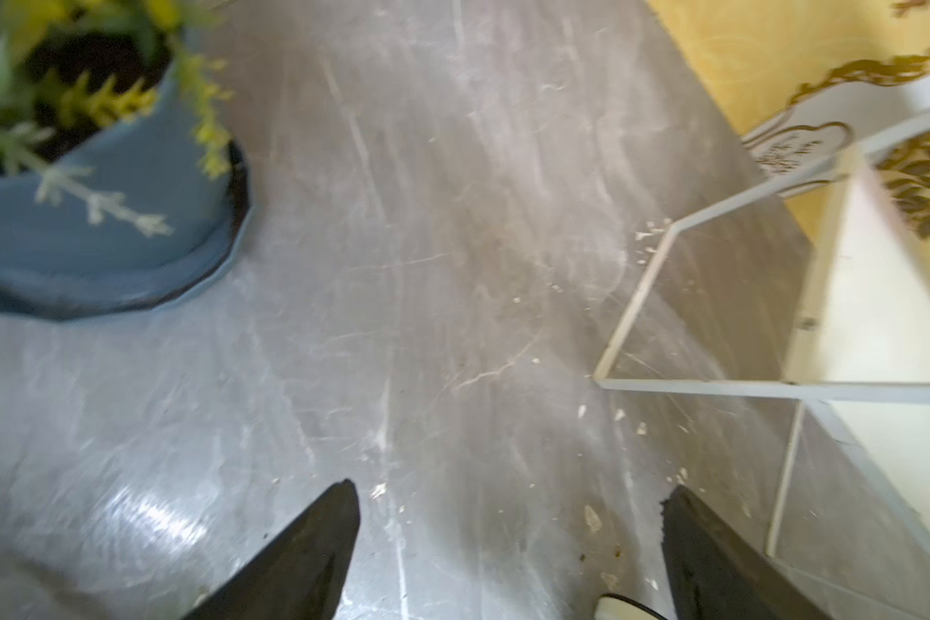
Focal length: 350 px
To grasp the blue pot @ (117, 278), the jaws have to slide left.
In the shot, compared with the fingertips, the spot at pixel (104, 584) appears lower.
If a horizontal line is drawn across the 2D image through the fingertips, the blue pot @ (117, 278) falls above it.
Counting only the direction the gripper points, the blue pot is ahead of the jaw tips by 107 mm.
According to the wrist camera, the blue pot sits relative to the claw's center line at 16 mm up.
